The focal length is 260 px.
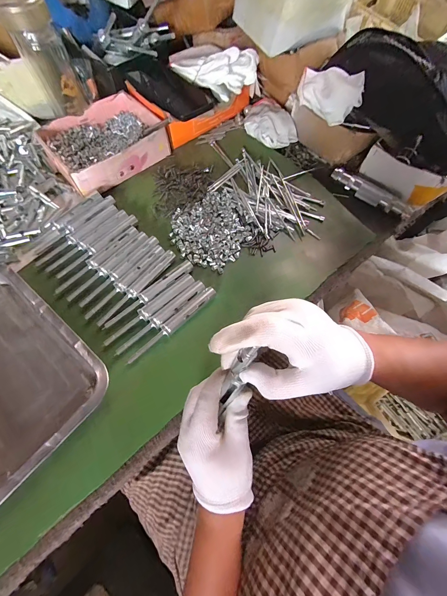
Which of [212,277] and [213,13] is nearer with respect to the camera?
[212,277]

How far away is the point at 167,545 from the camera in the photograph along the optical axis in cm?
36.8

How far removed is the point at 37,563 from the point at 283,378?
12.70 inches

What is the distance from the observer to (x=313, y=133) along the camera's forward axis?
461 millimetres

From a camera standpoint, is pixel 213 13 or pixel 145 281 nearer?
pixel 145 281

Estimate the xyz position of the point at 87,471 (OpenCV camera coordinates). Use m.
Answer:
(-0.152, 0.195, 0.291)

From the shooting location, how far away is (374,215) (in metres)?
0.428

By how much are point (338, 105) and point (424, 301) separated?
44.8 centimetres

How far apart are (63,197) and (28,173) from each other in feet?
0.253

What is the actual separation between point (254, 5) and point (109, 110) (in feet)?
0.940

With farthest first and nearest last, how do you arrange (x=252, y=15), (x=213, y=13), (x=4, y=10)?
(x=213, y=13) > (x=252, y=15) > (x=4, y=10)

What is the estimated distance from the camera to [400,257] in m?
0.582

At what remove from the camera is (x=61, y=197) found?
1.428ft

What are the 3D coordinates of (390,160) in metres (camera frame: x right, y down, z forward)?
(0.257, -0.212, 0.400)

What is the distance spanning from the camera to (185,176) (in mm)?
445

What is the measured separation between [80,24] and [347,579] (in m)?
0.833

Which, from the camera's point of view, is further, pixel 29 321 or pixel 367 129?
pixel 367 129

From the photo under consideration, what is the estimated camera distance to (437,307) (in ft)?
1.944

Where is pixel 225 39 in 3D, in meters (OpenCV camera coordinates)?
(0.003, -0.500, 0.501)

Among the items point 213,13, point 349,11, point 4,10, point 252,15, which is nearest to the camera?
point 4,10

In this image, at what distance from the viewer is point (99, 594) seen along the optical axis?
50.5 centimetres

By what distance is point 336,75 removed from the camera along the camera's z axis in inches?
15.87

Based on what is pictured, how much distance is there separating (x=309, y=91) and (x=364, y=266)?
1.141ft
